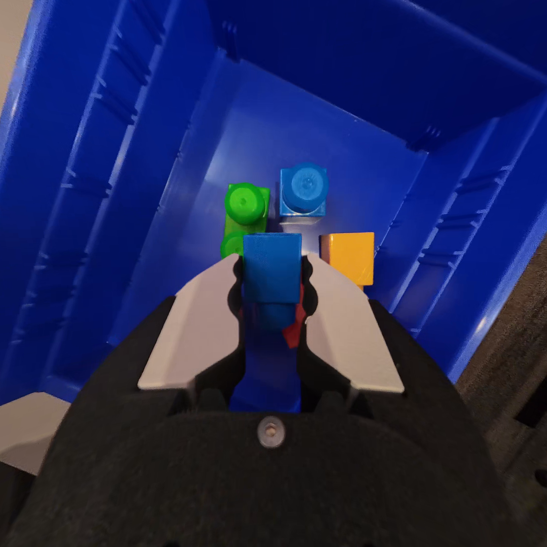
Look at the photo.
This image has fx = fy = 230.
Tell me if the spot at pixel (x=498, y=171) is farther away than the spot at pixel (x=535, y=445).
(A) Yes
(B) No

B

Depth to the spot at pixel (x=18, y=73), please.
(A) 8.7 cm
(B) 13.3 cm
(C) 20.4 cm

A

In this photo, does the spot at pixel (x=408, y=40) lie less than 9 cm from the point the shot was taken from?
(A) No
(B) Yes

A

Checking: how far is the spot at pixel (x=523, y=110) from the spot at pixel (x=207, y=109)?
(A) 19.6 cm
(B) 27.7 cm

A

Say how far the spot at pixel (x=94, y=244) is from the spot at pixel (x=18, y=73).
(A) 4.0 cm
(B) 12.6 cm
(C) 8.6 cm
(D) 5.9 cm

C

What depth would a depth sensor at the camera report for the spot at pixel (x=94, y=244)?
(A) 93.0 cm
(B) 50.4 cm
(C) 14.9 cm
(D) 27.4 cm

C

